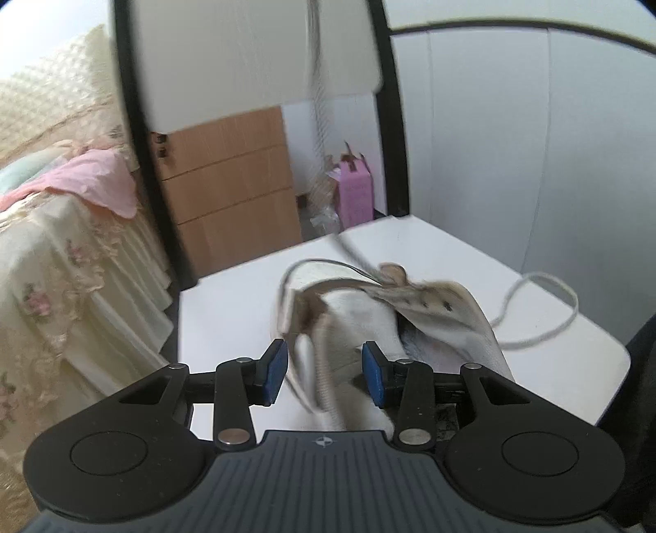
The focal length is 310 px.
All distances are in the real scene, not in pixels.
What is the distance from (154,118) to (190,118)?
43 millimetres

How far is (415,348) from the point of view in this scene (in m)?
0.161

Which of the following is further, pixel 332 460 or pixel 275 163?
pixel 275 163

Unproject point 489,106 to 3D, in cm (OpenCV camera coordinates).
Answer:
(37.5, -37.8, 54.2)

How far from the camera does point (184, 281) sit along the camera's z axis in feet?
1.157

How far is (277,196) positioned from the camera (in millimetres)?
938

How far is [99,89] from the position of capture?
705 mm

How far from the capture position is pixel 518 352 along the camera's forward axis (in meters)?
0.211

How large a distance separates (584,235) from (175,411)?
0.685 m

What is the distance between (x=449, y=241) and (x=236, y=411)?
0.354 meters

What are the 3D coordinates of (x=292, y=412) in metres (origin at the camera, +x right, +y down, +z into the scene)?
(-0.022, 0.100, 0.206)

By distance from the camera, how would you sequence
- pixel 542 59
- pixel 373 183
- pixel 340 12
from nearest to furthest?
pixel 340 12 → pixel 542 59 → pixel 373 183

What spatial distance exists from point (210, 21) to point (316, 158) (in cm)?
117.9

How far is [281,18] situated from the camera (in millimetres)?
266

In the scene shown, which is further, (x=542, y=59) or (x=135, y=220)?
(x=135, y=220)

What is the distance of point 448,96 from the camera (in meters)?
0.634

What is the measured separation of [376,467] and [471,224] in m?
0.824

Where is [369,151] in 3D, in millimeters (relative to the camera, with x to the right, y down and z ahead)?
(167, -451, 1055)

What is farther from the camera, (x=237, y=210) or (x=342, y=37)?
(x=237, y=210)

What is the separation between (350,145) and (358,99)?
0.688ft

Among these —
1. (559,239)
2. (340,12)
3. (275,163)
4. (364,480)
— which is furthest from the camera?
(275,163)

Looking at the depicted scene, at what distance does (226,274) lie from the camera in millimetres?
366

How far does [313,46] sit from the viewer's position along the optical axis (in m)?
0.295
